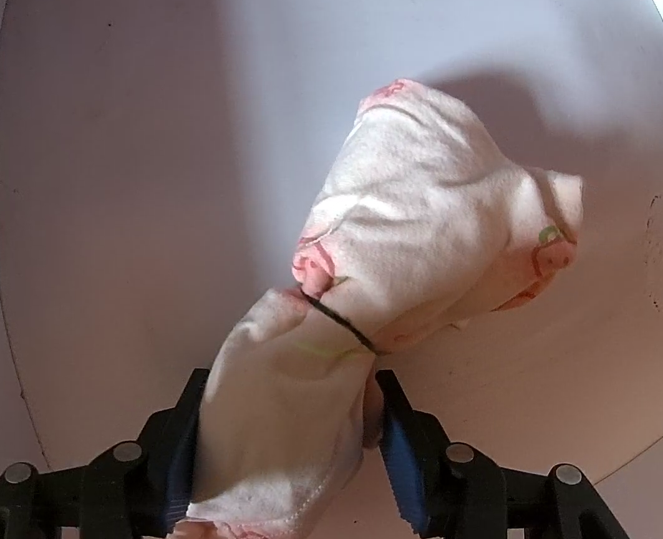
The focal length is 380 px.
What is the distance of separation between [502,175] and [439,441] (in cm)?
7.4

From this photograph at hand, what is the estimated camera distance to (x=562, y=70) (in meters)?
0.16

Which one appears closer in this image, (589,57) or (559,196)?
(559,196)

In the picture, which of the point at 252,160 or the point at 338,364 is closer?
the point at 338,364

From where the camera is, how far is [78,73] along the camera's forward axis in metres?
0.13

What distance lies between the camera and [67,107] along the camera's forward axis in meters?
0.13

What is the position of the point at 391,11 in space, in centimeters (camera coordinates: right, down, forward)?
(3.1, -11.8, 14.7)

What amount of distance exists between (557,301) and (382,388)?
0.346 feet

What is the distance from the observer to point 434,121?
0.332ft

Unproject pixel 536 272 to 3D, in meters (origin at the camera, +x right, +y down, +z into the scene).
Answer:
(0.063, 0.001, 0.106)

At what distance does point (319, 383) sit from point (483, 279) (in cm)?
5.6

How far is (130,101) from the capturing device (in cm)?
13.6

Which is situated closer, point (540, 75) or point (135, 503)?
point (135, 503)

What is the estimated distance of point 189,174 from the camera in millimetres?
141

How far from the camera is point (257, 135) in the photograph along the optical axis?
14.3 centimetres

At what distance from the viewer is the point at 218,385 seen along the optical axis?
0.09 m

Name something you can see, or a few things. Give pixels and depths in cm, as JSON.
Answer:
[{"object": "white drawer", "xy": [139, 154], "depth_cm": 13.8}]

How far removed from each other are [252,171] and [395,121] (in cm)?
6.4
